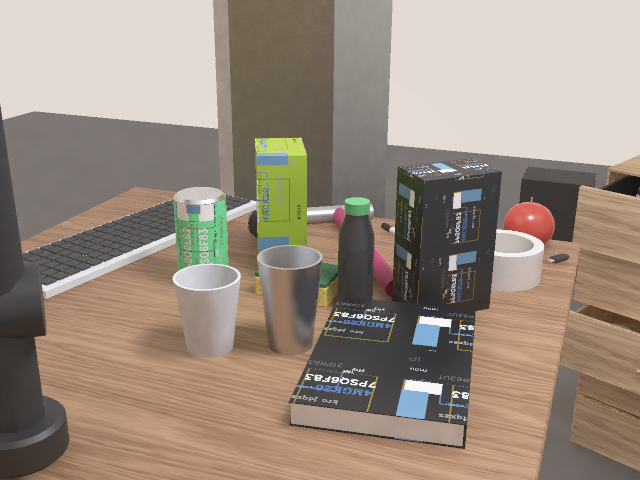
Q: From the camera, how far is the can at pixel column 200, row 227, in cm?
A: 97.0 centimetres, roughly.
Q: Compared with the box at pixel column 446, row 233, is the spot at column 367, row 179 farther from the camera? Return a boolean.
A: true
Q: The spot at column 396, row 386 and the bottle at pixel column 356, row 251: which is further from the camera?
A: That's the bottle at pixel column 356, row 251.
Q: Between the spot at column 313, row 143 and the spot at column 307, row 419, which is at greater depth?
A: The spot at column 313, row 143 is further away.
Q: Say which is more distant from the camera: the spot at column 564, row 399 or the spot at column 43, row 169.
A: Looks like the spot at column 43, row 169.
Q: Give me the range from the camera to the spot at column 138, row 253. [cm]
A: That's 109.4 centimetres.
